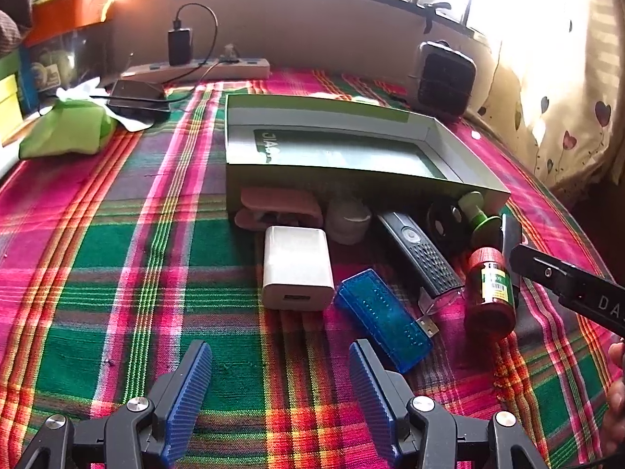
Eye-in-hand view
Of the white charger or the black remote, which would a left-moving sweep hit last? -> the white charger
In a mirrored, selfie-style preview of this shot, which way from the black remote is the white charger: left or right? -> right
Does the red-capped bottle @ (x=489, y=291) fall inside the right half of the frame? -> yes
